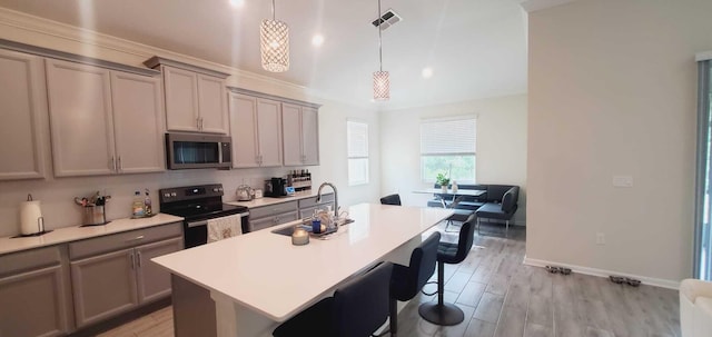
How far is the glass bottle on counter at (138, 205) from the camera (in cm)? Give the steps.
Edges: (138, 190), (138, 217)
Real span ≈ 28.8 cm
Apparent span = 217 - 190 = 27 px
Focal length ≈ 290 px
Depth = focal length · real span / apparent span = 290 · 28.8 / 27 = 309.3 cm
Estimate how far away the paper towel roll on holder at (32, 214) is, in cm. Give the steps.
Edges: (28, 193), (32, 235)
Real span ≈ 34.2 cm
Apparent span = √((32 - 28)² + (235 - 193)²) = 42 px
Depth = focal length · real span / apparent span = 290 · 34.2 / 42 = 236.1 cm
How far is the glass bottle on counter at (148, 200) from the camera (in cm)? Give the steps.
Edges: (146, 188), (149, 216)
Real span ≈ 29.6 cm
Apparent span = √((149 - 146)² + (216 - 188)²) = 28 px
Depth = focal length · real span / apparent span = 290 · 29.6 / 28 = 306.6 cm
